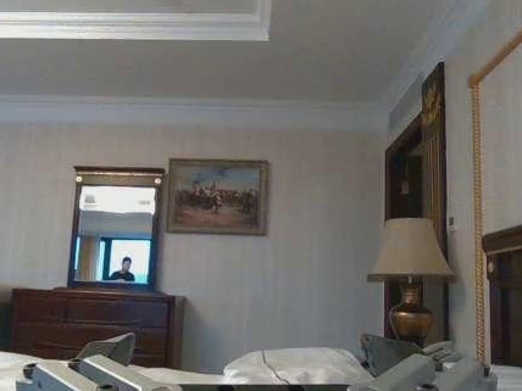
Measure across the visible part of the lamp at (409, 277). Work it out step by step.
Physical size ≈ 58.7 cm
Edge pixels: (392, 331), (428, 220)
Apparent size = √((428 - 392)² + (331 - 220)²) = 117 px
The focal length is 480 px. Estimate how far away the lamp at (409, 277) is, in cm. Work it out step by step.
Distance = focal length × physical size / apparent size = 480 × 58.7 / 117 = 240.8 cm
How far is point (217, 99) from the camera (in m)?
3.847
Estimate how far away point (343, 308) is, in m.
3.639
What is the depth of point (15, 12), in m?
2.955
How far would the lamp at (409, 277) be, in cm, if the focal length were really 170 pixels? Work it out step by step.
Distance = focal length × physical size / apparent size = 170 × 58.7 / 117 = 85.3 cm
